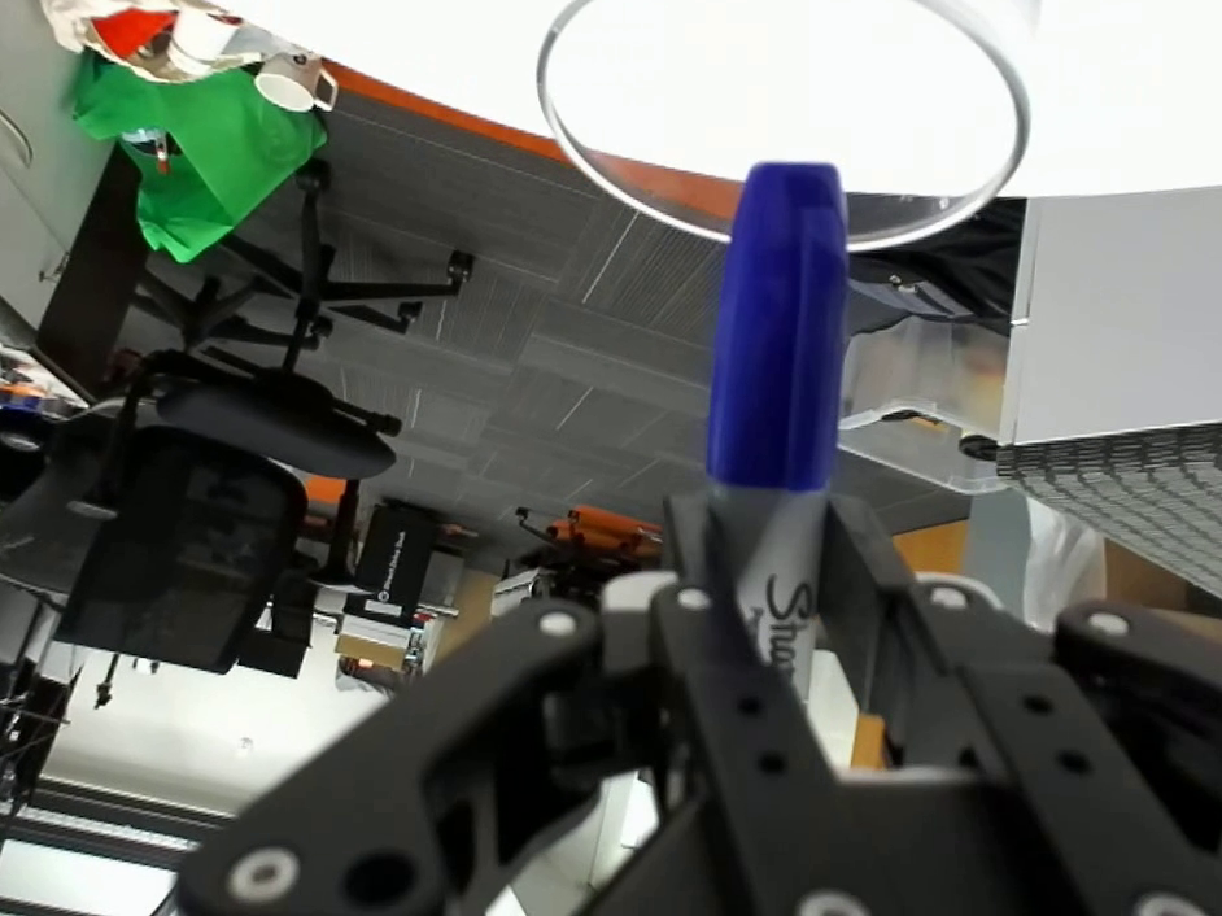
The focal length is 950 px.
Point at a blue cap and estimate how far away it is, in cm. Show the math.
Location: (780, 340)
Edges: (768, 487), (792, 163)
Size in the image = √((792 - 768)² + (487 - 163)²) = 325 px
Physical size ≈ 4.6 cm
Distance from the camera = focal length × physical size / size in the image = 950 × 4.6 / 325 = 13.4 cm
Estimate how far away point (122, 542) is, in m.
2.467
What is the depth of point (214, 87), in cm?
161.3
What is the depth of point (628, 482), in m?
4.154
